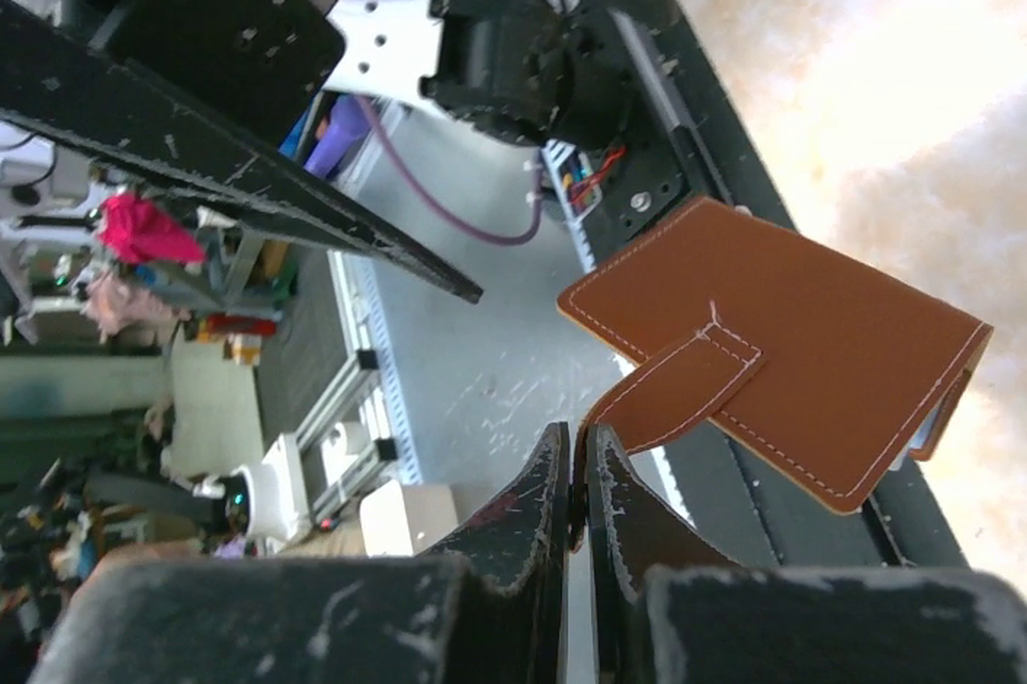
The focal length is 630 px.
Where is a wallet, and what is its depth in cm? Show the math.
Pixel: (782, 343)
Edge pixels: (575, 284), (937, 436)
Size in the image = √((937 - 575)² + (436 - 284)²) = 393 px
Real size ≈ 11.2 cm
Distance = focal length × real size / size in the image = 630 × 11.2 / 393 = 18.0 cm
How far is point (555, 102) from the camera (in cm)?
40.9
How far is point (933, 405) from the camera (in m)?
0.161
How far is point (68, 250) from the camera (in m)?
2.752
